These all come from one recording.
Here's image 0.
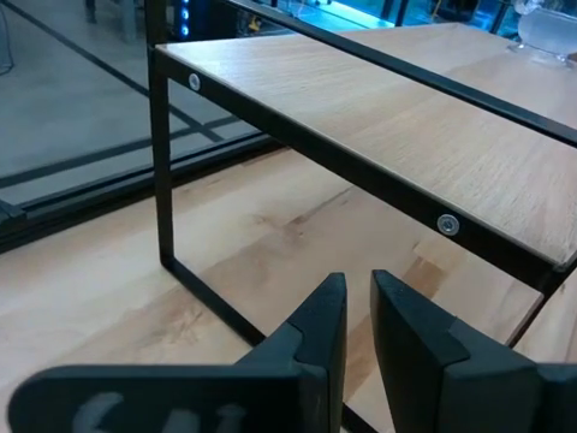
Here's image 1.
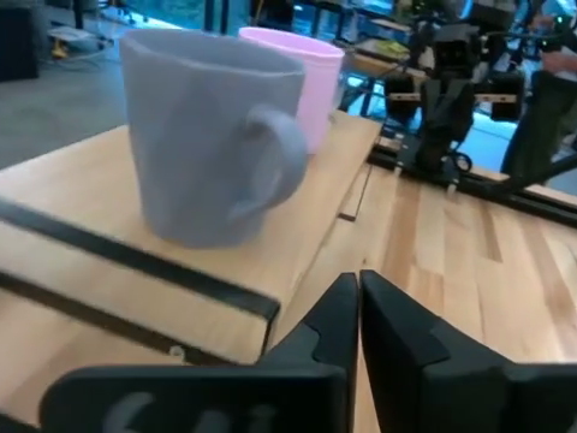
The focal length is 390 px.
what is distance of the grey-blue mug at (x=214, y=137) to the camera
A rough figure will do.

180 mm.

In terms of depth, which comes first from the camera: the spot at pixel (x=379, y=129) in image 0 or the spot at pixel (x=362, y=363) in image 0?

The spot at pixel (x=379, y=129) in image 0.

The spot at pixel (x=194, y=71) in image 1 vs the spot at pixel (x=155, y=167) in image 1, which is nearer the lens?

The spot at pixel (x=194, y=71) in image 1.

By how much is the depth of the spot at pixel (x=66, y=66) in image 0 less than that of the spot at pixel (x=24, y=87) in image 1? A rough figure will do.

624 mm.

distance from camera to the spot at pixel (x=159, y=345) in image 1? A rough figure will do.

170 mm.

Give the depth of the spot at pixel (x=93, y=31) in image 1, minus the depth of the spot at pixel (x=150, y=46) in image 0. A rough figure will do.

4059 mm.

